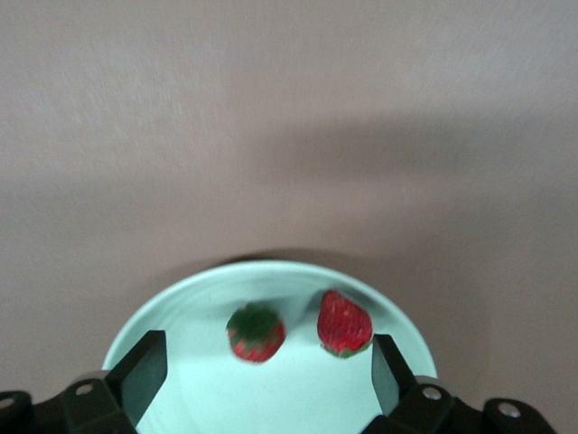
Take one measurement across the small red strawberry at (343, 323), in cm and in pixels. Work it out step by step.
Actual span ~ 3.0 cm
Edge pixels: (326, 349), (356, 304)
Apparent span = sqrt((356 - 326)**2 + (349 - 304)**2) = 54 px
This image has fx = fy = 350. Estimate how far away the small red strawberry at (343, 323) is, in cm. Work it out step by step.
Depth = focal length * actual span / apparent span = 350 * 3.0 / 54 = 19.4 cm
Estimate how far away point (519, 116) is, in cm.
18.7
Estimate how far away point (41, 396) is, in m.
0.228
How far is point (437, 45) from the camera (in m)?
0.177
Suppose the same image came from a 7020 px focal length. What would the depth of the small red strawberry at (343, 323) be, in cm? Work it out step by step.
Depth = focal length * actual span / apparent span = 7020 * 3.0 / 54 = 390.0 cm
